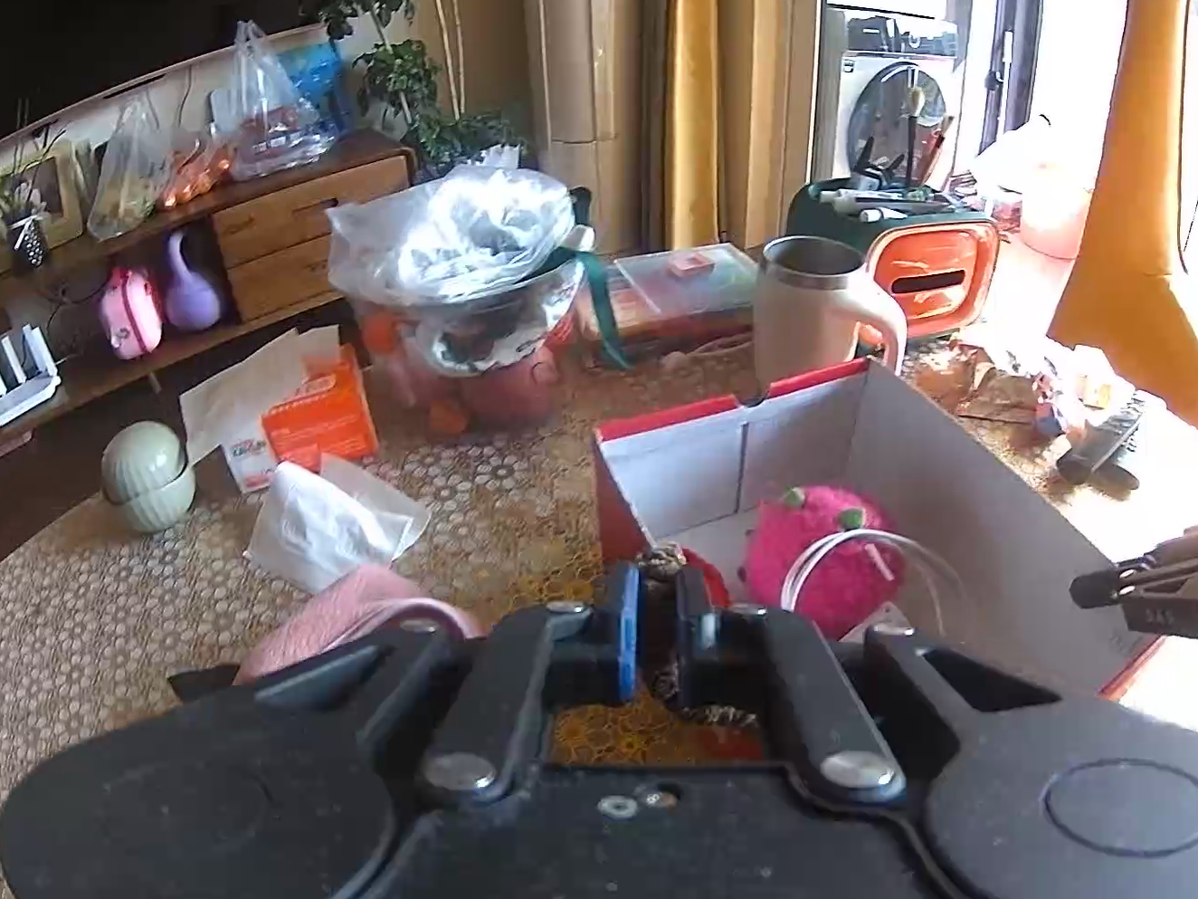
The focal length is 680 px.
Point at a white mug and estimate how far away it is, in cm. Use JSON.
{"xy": [818, 290], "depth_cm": 49.2}
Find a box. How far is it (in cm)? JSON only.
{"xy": [325, 420], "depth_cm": 48.1}
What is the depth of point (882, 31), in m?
1.639
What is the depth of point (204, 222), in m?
1.245
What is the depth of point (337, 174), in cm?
135.3
